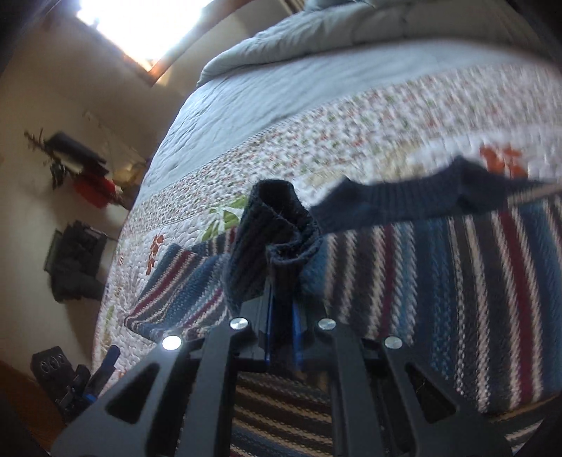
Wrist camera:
Compared to pixel (402, 287), how much farther from the lens is pixel (261, 176)? 19 cm
I'm trying to tell which is farther from the camera, pixel (367, 127) or pixel (112, 212). Pixel (112, 212)
Check: pixel (400, 187) nearer than 30 cm to camera? Yes or no? Yes
From the camera, how far is pixel (333, 63)? 40 cm
